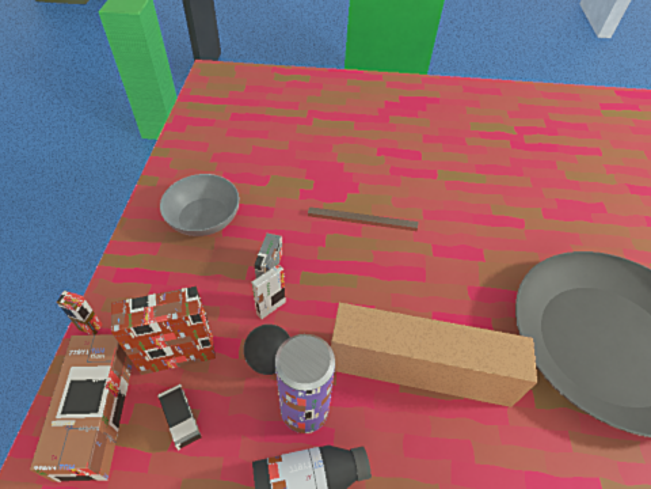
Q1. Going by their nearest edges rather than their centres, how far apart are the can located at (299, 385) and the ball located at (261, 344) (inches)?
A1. About 0.7in

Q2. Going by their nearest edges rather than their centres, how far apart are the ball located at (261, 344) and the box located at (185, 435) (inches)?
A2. About 2.9in

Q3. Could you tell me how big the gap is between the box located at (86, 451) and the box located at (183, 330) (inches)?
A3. About 0.3in

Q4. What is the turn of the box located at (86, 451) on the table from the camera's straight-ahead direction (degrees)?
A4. About 6°

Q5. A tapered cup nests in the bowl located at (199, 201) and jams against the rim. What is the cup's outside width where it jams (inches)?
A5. About 4.2in

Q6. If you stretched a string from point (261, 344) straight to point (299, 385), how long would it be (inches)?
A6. About 4.6in

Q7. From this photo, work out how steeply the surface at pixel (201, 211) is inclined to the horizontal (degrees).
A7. About 0°

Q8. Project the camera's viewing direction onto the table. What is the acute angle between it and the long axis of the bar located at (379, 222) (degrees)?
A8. About 84°

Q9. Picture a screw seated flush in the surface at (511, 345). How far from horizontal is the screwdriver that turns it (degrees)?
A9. About 90°

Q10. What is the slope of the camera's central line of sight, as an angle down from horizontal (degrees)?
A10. About 52°

